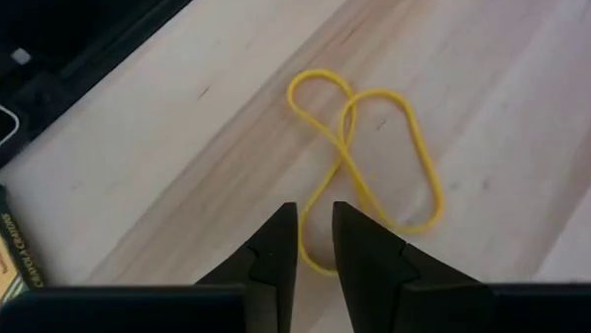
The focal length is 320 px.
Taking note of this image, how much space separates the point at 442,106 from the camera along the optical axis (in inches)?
5.19

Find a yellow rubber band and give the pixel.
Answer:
(367, 159)

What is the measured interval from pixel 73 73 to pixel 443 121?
0.162 meters

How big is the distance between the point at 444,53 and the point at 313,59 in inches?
2.24

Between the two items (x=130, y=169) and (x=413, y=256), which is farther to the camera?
(x=130, y=169)

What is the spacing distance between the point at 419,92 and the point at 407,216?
53 mm

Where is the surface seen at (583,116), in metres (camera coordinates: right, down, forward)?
(0.112, -0.019, 0.126)

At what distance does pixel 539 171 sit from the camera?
120 millimetres

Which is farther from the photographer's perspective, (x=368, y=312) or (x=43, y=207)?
(x=43, y=207)

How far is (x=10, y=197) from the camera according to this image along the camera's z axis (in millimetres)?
131

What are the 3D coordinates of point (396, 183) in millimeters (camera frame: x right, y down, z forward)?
(38, 6, 122)

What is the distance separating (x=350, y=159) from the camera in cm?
12.6

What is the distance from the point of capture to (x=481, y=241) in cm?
11.3

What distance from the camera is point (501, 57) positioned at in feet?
0.452

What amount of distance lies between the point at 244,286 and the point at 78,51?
161 mm

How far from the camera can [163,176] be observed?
0.426 feet

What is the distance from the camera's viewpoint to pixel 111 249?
0.121 meters

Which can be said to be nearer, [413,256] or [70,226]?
[413,256]
